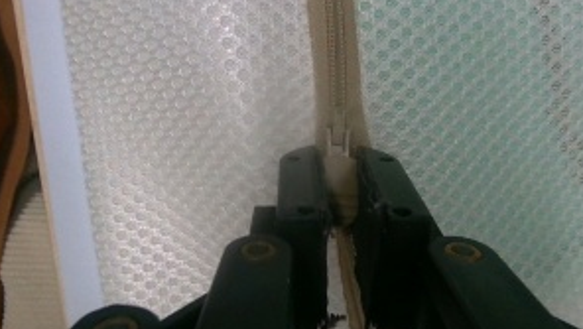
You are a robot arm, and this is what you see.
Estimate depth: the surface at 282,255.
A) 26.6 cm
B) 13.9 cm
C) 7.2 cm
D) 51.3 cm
C

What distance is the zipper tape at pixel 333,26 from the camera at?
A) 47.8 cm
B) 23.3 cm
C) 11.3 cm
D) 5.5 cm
C

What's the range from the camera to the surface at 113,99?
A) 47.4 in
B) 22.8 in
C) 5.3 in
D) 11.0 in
C

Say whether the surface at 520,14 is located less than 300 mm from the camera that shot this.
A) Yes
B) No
A

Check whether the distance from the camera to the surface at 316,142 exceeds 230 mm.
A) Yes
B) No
B

